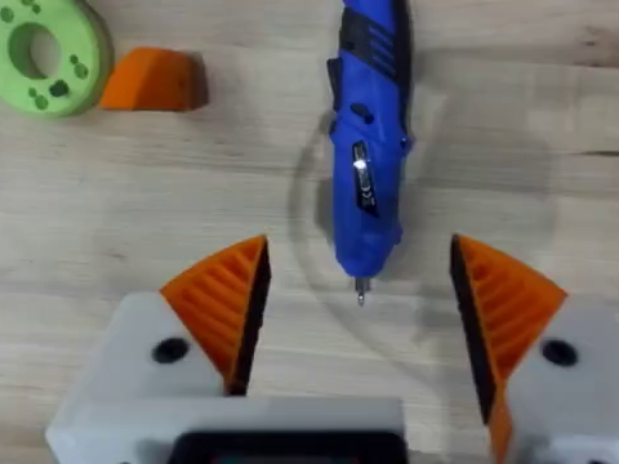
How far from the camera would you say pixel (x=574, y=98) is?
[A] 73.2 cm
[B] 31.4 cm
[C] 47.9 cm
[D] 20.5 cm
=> [B]
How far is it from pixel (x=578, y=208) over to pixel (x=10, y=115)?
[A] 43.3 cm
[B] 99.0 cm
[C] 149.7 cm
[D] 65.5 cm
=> [A]
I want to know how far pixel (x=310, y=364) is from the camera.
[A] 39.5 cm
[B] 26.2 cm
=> [A]
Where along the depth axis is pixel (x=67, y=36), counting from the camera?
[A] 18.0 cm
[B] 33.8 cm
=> [B]
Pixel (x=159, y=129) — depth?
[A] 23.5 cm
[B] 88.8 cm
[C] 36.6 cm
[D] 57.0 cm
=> [C]
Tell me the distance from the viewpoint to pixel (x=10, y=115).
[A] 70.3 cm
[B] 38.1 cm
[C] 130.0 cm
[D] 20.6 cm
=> [B]
